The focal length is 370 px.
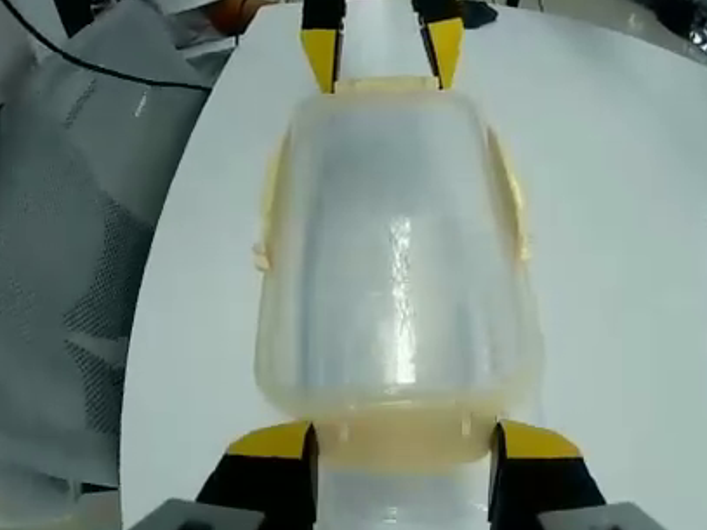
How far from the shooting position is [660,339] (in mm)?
220

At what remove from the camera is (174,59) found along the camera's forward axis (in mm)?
348

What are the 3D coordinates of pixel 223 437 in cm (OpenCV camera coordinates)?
(-8.9, 11.4, 21.4)

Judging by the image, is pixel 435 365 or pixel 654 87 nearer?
pixel 435 365

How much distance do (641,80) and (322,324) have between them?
620mm

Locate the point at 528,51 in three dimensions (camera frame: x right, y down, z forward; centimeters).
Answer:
(24.7, -31.0, 41.9)

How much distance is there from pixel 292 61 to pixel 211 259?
0.936 ft

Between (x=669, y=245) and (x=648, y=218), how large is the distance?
0.120ft

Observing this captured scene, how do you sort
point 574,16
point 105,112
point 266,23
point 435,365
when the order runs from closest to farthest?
point 435,365, point 105,112, point 266,23, point 574,16

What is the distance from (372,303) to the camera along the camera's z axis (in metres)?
0.198

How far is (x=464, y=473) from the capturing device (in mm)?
196

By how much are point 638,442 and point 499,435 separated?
205 mm

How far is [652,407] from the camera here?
196 millimetres

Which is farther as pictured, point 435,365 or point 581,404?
point 581,404

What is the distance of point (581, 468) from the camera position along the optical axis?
67mm

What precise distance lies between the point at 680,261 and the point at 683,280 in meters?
0.022

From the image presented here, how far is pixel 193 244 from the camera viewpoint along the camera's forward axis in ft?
0.934

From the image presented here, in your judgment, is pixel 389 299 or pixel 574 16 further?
pixel 574 16

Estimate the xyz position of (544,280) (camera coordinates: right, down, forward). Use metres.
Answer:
(0.146, 0.014, 0.254)

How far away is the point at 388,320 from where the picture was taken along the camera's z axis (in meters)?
0.193

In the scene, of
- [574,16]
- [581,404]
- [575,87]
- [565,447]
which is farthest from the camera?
[574,16]

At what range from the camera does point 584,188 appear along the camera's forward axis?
0.295 metres

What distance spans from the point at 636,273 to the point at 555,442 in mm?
257
